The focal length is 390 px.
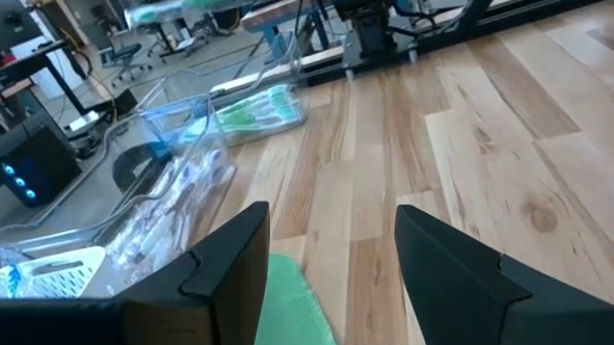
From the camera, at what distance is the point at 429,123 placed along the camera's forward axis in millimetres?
462

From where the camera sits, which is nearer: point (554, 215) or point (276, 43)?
point (554, 215)

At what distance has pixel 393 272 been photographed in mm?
308

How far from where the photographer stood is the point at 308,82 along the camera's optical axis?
701 millimetres

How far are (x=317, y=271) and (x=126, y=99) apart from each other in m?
4.558

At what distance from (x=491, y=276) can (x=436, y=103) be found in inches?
18.16

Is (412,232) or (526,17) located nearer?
(412,232)

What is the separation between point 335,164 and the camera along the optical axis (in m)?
0.465

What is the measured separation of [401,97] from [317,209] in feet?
0.759

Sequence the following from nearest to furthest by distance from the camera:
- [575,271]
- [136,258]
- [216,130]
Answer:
[575,271], [136,258], [216,130]

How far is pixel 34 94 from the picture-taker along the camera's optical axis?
345.1 cm

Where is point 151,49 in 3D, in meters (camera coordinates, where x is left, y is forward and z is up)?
(2.226, 5.418, 1.757)

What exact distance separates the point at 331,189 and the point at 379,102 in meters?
0.193

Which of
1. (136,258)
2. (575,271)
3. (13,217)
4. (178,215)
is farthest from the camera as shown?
(13,217)

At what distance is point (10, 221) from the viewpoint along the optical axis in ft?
9.953

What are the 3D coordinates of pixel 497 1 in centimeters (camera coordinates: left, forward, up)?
(-32.8, 65.4, 29.4)

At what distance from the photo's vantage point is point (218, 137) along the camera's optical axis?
1.747 ft

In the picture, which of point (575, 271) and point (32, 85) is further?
point (32, 85)

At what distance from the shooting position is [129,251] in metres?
0.414

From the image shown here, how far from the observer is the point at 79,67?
14.393ft

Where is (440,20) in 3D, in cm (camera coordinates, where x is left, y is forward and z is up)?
(-23.8, 68.1, 27.1)

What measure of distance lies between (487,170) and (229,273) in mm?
349

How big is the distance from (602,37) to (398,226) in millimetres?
541
